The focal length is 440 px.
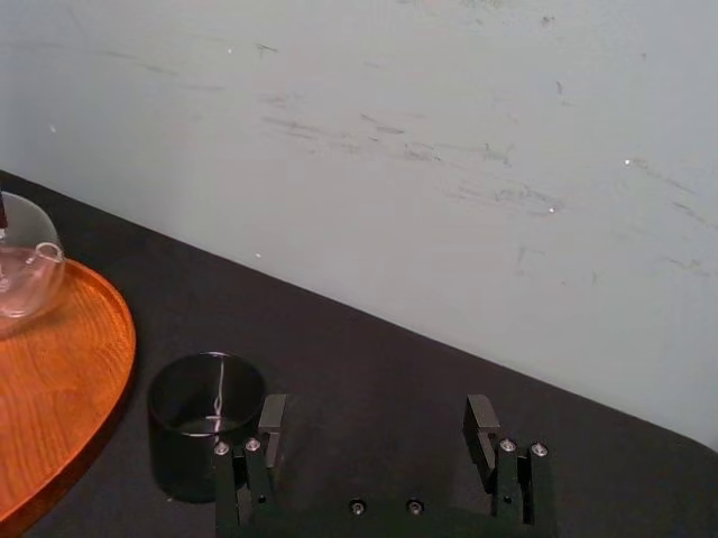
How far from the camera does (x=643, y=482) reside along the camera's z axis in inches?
12.94

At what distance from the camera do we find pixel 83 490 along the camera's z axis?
244mm

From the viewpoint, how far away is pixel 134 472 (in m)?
0.26

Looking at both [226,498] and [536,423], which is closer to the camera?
[226,498]

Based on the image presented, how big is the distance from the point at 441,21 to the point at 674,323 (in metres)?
0.31

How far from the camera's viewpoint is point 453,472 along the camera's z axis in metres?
0.30

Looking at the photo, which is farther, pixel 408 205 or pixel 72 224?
pixel 72 224

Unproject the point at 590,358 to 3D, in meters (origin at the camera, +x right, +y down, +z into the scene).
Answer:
(0.208, 0.075, 0.398)

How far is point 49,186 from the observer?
55.8 cm

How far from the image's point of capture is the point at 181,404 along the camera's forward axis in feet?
0.92

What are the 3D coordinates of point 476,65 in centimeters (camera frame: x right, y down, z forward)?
(8.8, -16.1, 33.6)

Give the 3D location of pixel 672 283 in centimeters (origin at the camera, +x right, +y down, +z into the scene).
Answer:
(24.9, 0.6, 35.1)

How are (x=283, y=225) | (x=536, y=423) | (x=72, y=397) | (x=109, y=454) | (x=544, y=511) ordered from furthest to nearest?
(x=283, y=225)
(x=536, y=423)
(x=72, y=397)
(x=109, y=454)
(x=544, y=511)

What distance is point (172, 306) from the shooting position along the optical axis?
0.40m

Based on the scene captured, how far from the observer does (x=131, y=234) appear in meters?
0.49

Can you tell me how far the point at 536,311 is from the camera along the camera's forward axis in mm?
398

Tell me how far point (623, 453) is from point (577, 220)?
191 millimetres

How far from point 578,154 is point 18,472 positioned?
16.52 inches

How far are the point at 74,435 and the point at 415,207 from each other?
0.30m

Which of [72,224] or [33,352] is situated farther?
[72,224]

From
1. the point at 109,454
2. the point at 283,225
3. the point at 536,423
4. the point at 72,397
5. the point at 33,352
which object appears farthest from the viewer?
the point at 283,225

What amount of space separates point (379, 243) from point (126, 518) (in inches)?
11.30

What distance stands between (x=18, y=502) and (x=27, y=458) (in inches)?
1.64
